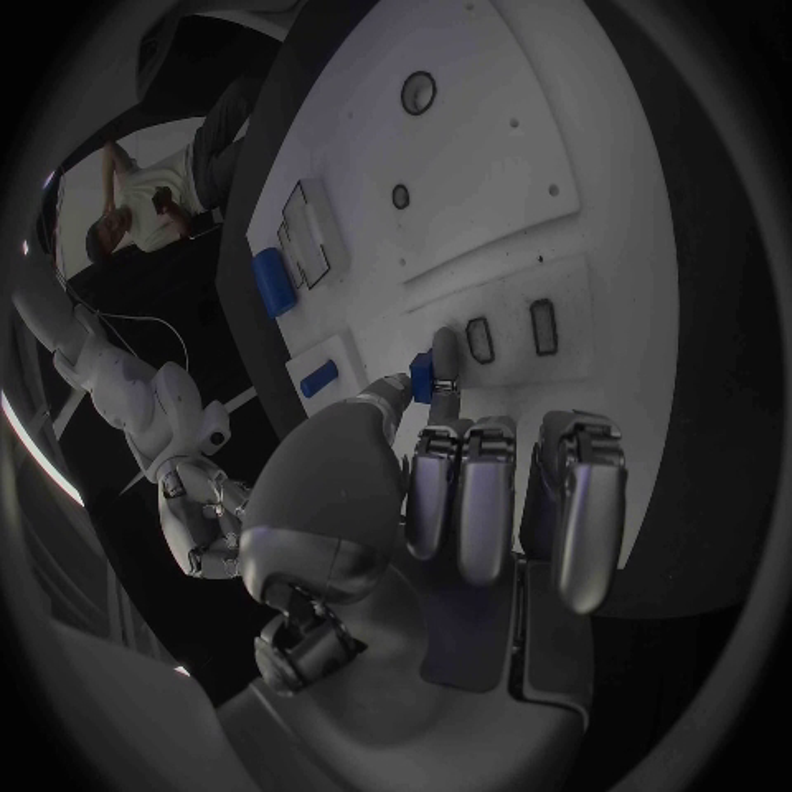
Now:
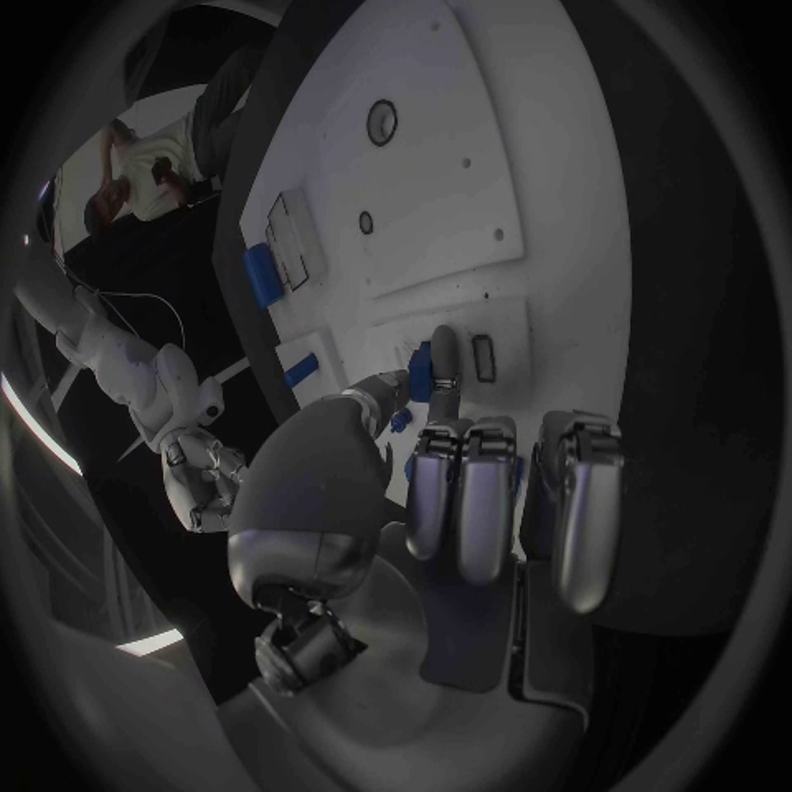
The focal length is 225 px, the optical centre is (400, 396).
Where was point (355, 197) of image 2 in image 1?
[388, 171]
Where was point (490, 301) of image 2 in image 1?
[546, 263]
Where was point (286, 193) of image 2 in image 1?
[305, 182]
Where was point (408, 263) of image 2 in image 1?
[452, 232]
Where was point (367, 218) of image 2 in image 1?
[402, 191]
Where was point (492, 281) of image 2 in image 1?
[545, 243]
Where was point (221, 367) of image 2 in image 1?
[229, 396]
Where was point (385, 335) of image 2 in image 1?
[423, 321]
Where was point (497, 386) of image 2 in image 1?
[560, 358]
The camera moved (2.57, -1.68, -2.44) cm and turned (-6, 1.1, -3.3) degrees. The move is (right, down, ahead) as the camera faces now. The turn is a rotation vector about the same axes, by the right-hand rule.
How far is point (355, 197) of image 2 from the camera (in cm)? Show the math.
In image 1: (388, 171)
Lens distortion: too large to triangulate
Depth by eye ≈ 12.2 cm
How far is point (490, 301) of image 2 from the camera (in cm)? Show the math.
In image 1: (546, 263)
Lens distortion: too large to triangulate
Depth by eye ≈ 10.7 cm
